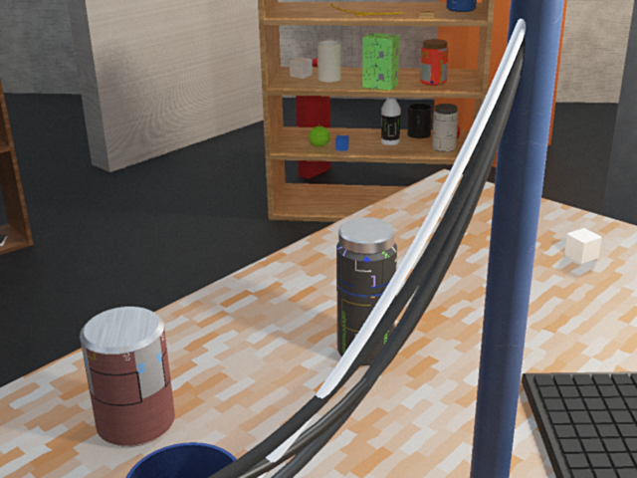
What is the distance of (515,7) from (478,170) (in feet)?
0.288

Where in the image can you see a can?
(128, 375)

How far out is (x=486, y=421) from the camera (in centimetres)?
55.0

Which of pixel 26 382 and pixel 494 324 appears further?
pixel 26 382

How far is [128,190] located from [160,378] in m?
2.268

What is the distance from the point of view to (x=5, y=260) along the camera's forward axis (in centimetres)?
246.4

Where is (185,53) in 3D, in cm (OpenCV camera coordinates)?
(-51.4, -71.8, 316.6)

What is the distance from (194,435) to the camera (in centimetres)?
76.4

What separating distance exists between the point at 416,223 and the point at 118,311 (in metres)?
0.526

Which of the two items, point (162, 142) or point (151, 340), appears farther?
point (162, 142)

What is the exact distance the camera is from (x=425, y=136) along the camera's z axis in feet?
8.834

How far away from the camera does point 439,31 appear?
3.009m

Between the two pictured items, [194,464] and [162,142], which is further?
[162,142]

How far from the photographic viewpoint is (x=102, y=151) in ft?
10.037

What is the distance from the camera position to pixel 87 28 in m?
2.839

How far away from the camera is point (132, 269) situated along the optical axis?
2400 mm

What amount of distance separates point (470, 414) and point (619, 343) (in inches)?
8.47

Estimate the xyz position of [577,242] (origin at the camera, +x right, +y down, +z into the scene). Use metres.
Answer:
(0.330, 0.004, 1.043)
